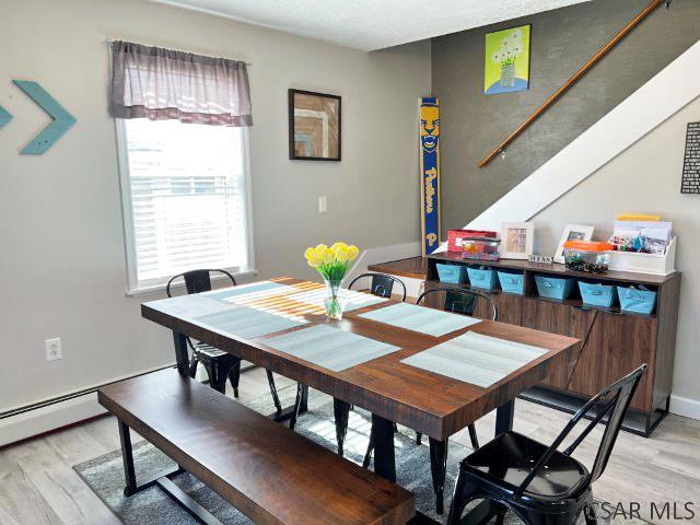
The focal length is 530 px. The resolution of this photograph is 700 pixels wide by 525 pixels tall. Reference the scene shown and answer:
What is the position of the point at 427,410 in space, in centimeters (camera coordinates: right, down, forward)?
(21, 40, 142)

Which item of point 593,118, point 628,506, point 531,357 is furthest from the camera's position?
point 593,118

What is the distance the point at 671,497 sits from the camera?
91.4 inches

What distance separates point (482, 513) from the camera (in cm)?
212

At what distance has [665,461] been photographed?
2.62 metres

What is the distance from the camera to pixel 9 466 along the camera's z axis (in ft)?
8.64

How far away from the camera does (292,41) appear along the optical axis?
12.9 ft

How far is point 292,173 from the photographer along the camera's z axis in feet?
13.4

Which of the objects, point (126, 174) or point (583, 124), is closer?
point (126, 174)

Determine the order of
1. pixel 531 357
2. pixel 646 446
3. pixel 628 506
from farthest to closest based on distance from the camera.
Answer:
1. pixel 646 446
2. pixel 628 506
3. pixel 531 357

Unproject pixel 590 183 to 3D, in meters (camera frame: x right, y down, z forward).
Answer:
(1.48, -0.49, 3.25)

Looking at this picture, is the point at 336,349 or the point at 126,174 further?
the point at 126,174

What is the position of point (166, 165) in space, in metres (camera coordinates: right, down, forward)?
(-1.17, -0.62, 3.36)

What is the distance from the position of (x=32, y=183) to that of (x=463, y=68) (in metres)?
3.76

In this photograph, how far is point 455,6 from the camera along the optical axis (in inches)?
131

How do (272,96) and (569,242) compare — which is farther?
(272,96)

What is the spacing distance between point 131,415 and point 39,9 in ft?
7.11

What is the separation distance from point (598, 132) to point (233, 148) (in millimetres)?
2368

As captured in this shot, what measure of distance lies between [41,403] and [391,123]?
3.50m

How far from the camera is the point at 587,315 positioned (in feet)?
9.77

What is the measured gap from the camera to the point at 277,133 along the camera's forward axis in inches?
155

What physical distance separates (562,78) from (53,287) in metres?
4.06

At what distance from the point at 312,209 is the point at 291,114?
75 cm
